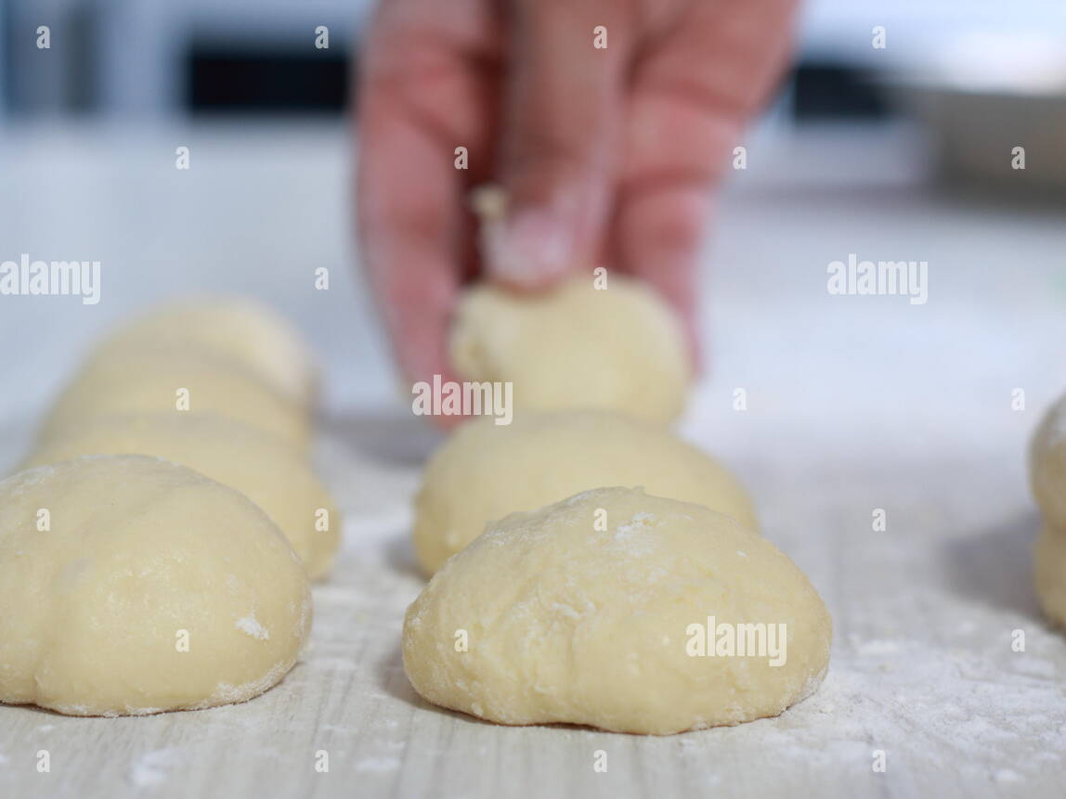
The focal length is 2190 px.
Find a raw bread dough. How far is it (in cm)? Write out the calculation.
Pixel: (614, 618)
Endpoints: (403, 625), (827, 614)
Size in the image = √((827 - 403)² + (625 - 614)²) = 424 px
True size ≈ 7.3 cm
Distance = focal length · true size / size in the image = 2190 · 7.3 / 424 = 37.7 cm
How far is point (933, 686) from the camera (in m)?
0.40
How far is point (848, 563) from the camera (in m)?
0.47
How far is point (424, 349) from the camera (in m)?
0.54
